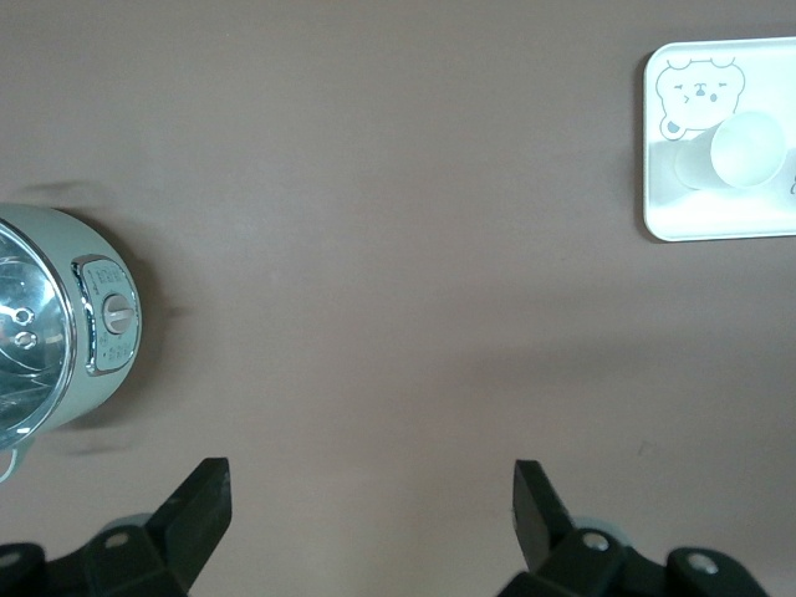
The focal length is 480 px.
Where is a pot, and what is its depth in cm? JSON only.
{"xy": [75, 330], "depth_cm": 43.7}
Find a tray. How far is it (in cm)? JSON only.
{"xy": [658, 187], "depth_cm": 56.0}
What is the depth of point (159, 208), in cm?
55.7
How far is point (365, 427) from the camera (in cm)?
58.9
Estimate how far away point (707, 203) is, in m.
0.564
